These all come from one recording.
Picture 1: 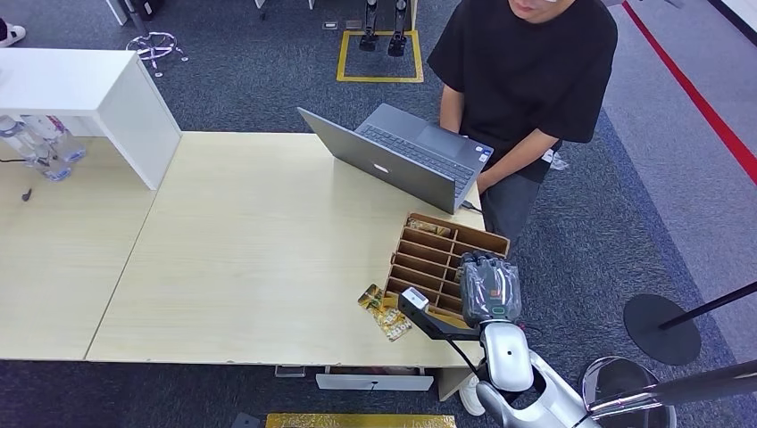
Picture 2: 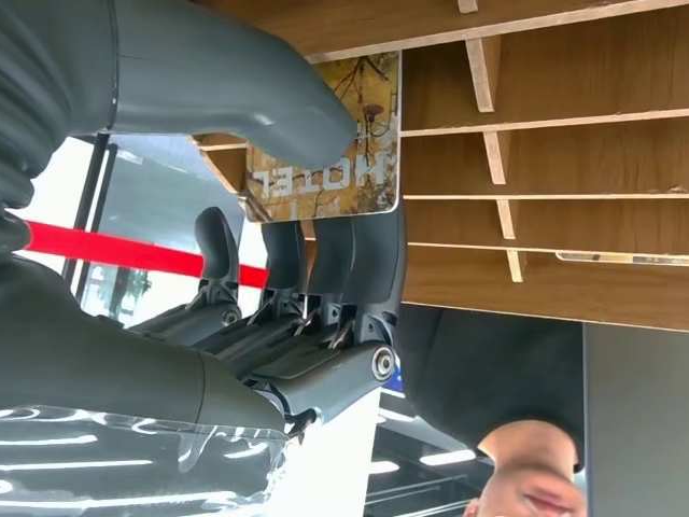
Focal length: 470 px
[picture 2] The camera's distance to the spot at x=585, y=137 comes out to 123 mm.
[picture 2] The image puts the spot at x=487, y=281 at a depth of 176 mm.
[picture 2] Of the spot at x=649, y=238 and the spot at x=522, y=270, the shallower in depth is the spot at x=649, y=238.
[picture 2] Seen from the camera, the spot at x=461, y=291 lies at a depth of 180 mm.
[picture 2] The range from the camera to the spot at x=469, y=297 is 178 mm.
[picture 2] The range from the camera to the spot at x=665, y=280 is 150 mm.
